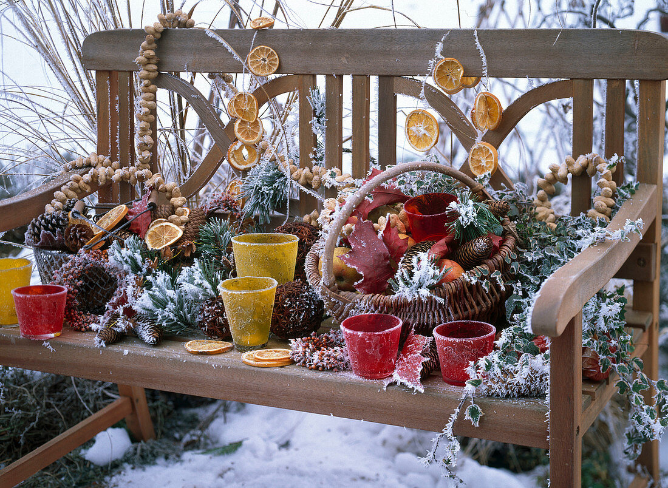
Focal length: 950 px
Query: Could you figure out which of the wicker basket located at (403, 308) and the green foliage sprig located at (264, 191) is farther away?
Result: The farther one is the green foliage sprig.
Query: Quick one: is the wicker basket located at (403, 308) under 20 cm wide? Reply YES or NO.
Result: NO
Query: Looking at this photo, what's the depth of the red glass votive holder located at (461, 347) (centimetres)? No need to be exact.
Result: 137 cm from the camera.
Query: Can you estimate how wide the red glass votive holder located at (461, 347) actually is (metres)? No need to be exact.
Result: 0.08 m wide.
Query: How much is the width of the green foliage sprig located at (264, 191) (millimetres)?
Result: About 91 mm, judging by the image.
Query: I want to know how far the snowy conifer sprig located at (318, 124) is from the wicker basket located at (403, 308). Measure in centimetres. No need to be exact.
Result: I get 60 cm.
